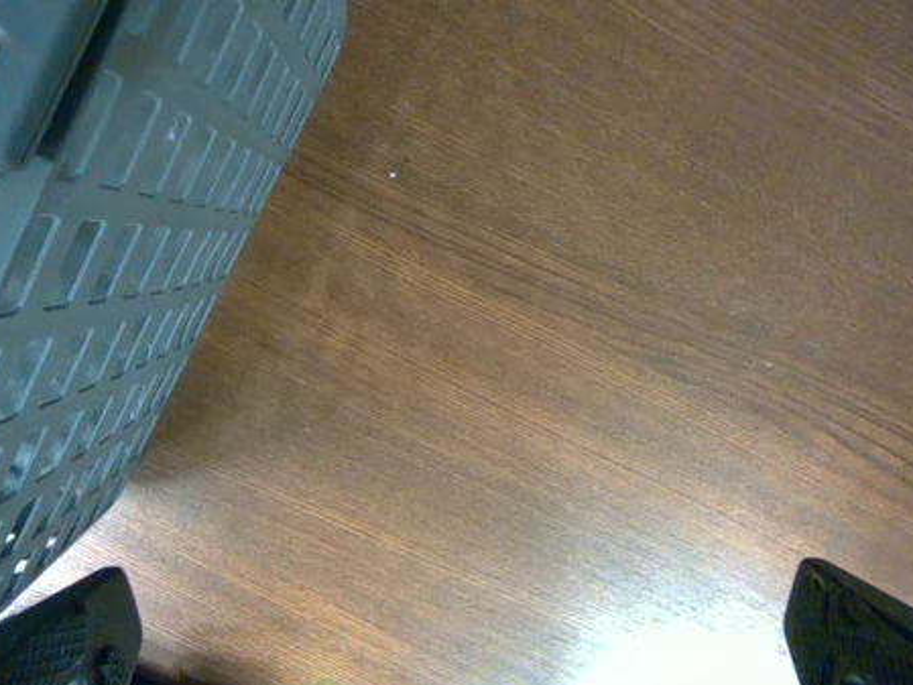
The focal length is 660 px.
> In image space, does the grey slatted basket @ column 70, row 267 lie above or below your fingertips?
above
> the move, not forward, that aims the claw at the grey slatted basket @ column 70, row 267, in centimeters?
11.1cm left, 1.7cm up
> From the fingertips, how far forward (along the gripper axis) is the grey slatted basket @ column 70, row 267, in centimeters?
10.5cm
